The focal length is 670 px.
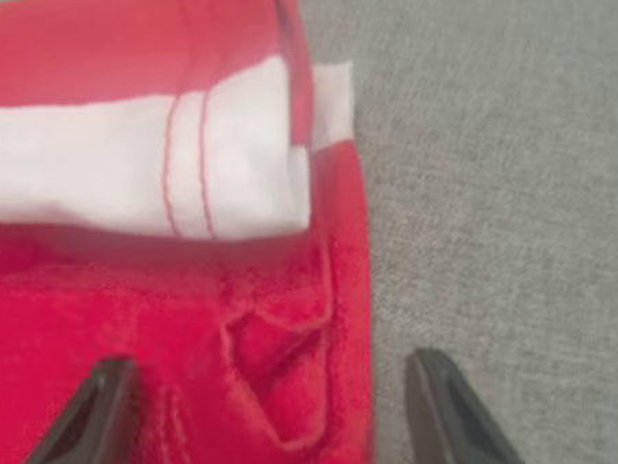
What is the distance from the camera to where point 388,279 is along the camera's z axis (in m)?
0.11

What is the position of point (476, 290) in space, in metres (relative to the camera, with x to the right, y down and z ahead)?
(0.026, 0.009, 0.107)

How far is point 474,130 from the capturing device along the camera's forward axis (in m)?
0.13

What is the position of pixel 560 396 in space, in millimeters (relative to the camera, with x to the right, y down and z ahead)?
(35, 23, 94)

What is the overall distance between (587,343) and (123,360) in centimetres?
6.8

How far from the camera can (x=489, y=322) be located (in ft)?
0.34

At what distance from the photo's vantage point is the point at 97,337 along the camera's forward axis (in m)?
0.11

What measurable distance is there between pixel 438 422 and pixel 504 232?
0.04 meters

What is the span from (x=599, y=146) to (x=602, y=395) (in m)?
0.05

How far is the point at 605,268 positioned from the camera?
10.8 cm

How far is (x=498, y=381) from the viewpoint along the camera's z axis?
97 millimetres

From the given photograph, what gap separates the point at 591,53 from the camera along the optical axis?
0.14 m

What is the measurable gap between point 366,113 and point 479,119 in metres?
0.02

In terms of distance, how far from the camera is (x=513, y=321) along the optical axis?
0.336 feet

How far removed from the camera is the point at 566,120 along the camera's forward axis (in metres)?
0.13

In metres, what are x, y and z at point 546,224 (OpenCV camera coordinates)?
(0.039, -0.001, 0.115)
